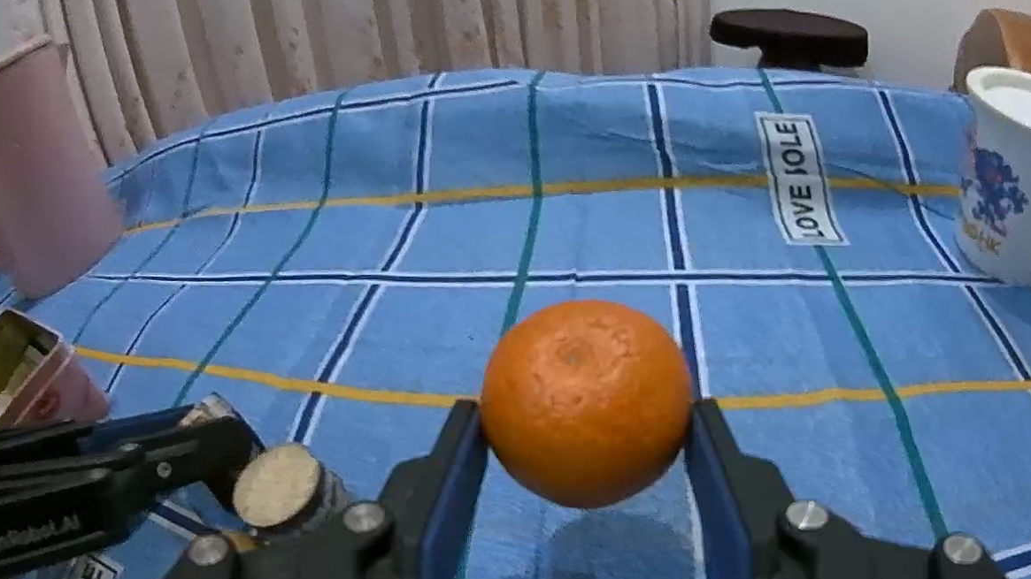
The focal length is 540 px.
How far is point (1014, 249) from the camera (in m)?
0.216
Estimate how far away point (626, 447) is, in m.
0.099
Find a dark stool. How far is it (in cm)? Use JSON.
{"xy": [791, 38], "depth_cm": 169.9}
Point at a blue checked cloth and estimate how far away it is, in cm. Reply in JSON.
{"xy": [324, 261], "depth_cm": 29.5}
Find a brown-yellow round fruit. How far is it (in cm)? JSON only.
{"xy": [585, 397], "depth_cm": 10.1}
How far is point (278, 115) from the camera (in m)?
0.378
